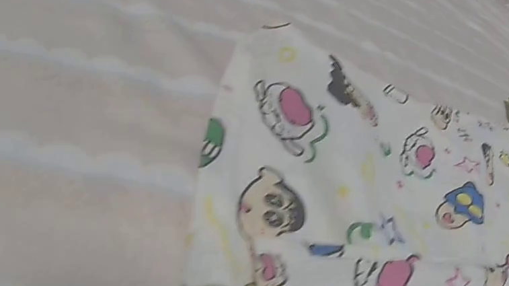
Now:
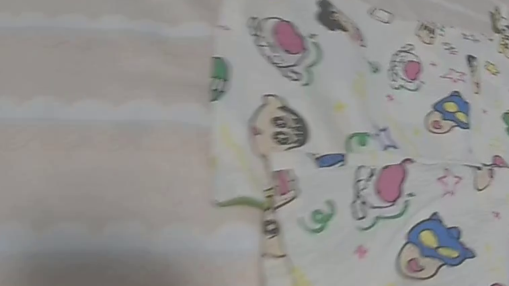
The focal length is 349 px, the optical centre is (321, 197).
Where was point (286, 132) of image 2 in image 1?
[279, 213]
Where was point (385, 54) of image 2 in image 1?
[398, 136]
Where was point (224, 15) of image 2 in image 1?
[230, 74]
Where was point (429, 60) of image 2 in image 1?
[444, 147]
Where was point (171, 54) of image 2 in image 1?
[165, 108]
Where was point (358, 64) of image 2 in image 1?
[368, 144]
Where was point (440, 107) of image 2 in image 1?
[453, 198]
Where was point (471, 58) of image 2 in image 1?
[485, 147]
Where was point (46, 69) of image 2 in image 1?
[26, 102]
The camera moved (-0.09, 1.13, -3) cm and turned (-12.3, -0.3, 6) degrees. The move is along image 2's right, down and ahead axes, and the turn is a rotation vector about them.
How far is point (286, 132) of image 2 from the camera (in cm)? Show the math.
Same point in image 1: (279, 213)
Lens distortion: small
Corrected for the turn = (279, 213) rotated by (12.3, 0.3, -6) degrees = (278, 142)
Shift in y = 142 - 132 = 10 px
Pixels from centre = 142 - 197 = -55 px
Depth = (focal length × move down - pixels from centre × move ahead) / shift = (349 × 1.13 - (-55) × (-3)) / 10 = (394.37 - 165) / 10 = 229.37 / 10 = 22.9 cm
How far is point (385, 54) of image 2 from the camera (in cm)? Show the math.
Same point in image 1: (398, 136)
Lens distortion: too large to triangulate
Depth by eye ≈ 30.5 cm
